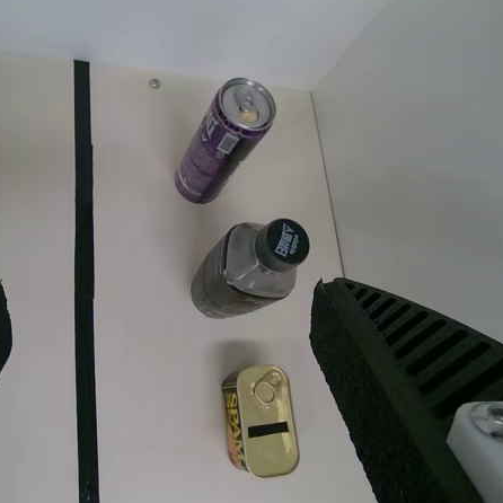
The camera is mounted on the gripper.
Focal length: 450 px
required jaw opening for the can at (x=238, y=118) (cm) = 5.2
the can at (x=238, y=118) depth (cm) = 38.3
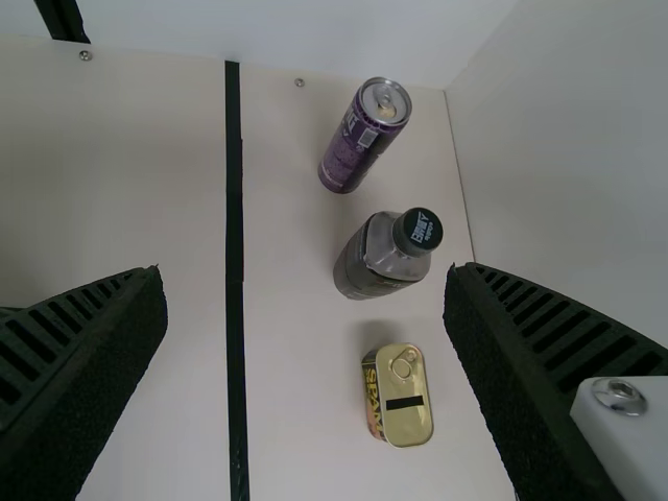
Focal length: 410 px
the can at (x=377, y=115) depth (cm) = 38.4
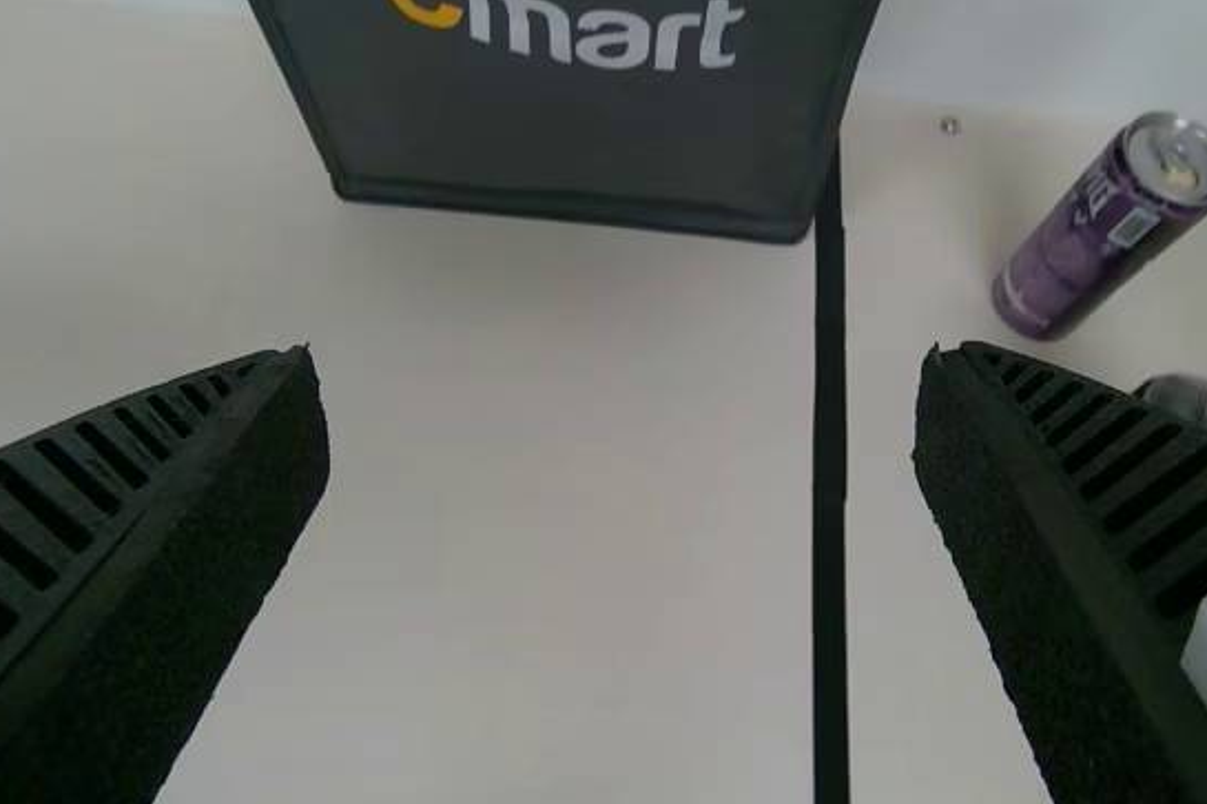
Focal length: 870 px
the bag at (x=621, y=38) depth (cm) = 37.9
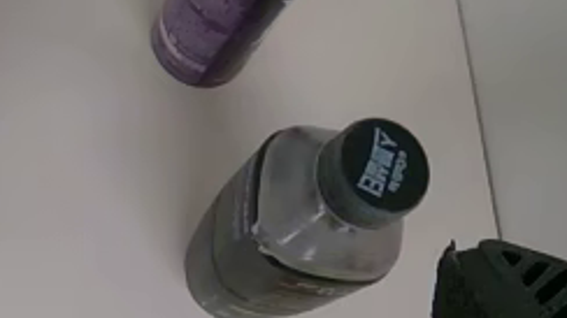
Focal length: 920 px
the bottle at (x=303, y=230) depth (cm) = 36.3
